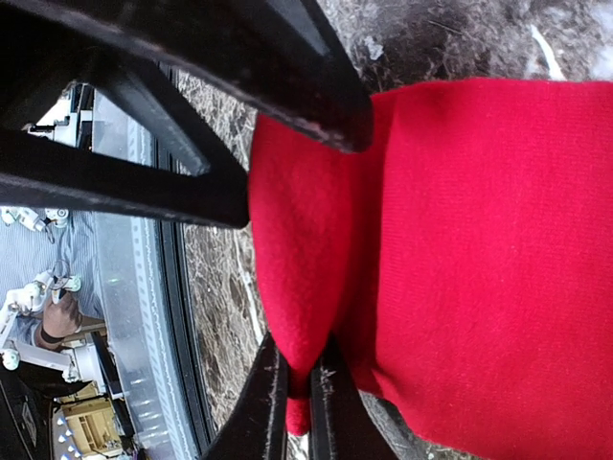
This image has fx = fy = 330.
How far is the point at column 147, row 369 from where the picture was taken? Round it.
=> 30 centimetres
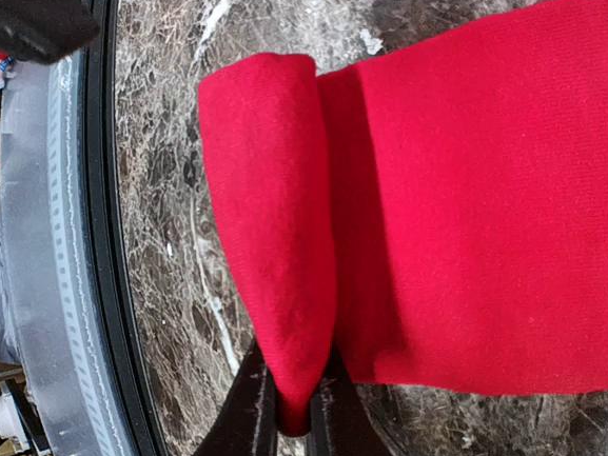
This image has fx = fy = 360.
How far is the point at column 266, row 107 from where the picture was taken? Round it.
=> 7 centimetres
